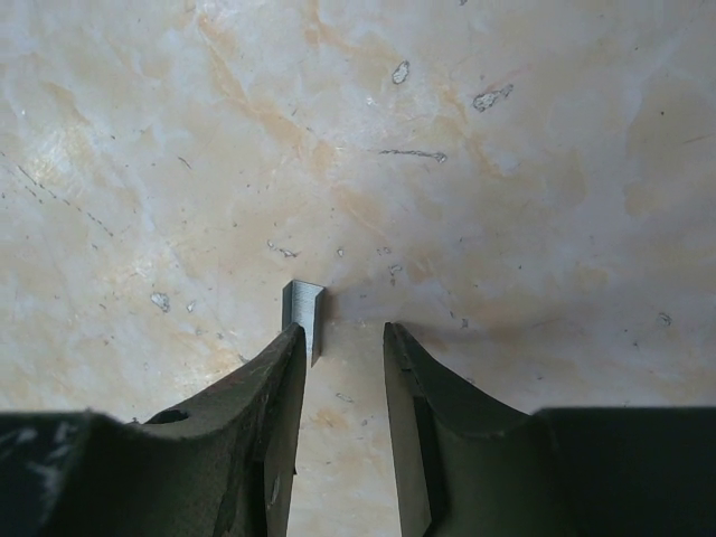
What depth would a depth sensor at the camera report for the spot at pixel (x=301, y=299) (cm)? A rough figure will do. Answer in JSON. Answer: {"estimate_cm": 16}
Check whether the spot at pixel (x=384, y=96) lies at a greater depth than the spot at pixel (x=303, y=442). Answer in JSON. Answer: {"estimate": false}
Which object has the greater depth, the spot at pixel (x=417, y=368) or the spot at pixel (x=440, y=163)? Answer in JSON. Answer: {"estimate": "spot at pixel (x=440, y=163)"}
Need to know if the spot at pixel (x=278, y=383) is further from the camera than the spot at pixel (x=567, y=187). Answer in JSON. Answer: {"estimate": false}
